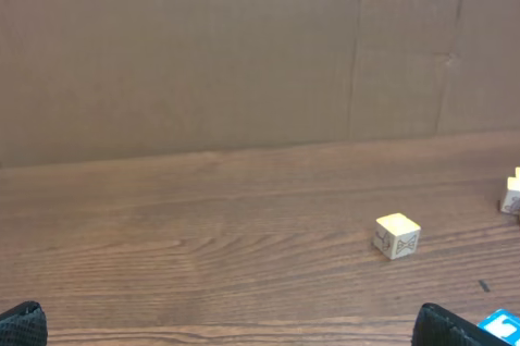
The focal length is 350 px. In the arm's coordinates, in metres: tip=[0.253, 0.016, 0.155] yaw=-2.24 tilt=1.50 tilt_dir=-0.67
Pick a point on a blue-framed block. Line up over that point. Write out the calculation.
Blue-framed block: pixel (516, 331)
Spot straight below the gripper: below the image
Error right in the image ≈ 0.182 m
Error up in the image ≈ 0.089 m
Image right, in the arm's axes = (cos(yaw), sin(yaw)) = (cos(-2.24), sin(-2.24)) = (-0.620, -0.784)
Image up, in the arm's axes = (-sin(yaw), cos(yaw)) = (0.784, -0.620)
Move = error right · image right + error up · image up = 0.182 · (-0.620, -0.784) + 0.089 · (0.784, -0.620) = (-0.043, -0.198) m
Goal = tip + move = (0.253, 0.016) + (-0.043, -0.198) = (0.210, -0.182) m
Distance to move = √((-0.043)² + (-0.198)²) = 0.203 m
Lined up before moving (within 0.02 m)? 0.203 ≥ 0.02, so no
